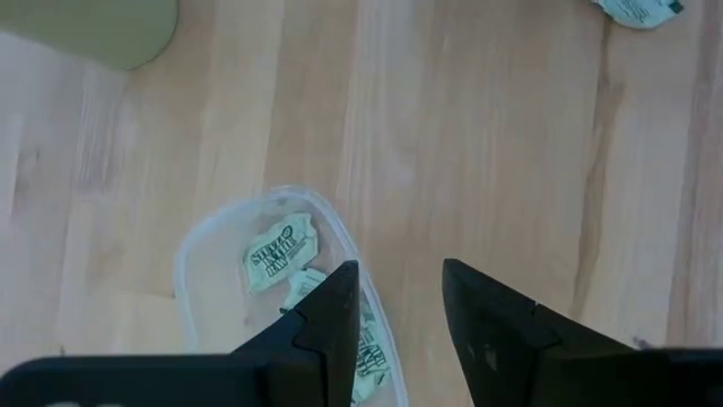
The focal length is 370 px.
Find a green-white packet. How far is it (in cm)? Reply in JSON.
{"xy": [282, 250], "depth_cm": 21.8}
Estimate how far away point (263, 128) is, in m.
0.229
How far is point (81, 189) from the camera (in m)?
0.250
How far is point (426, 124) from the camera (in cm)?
21.3
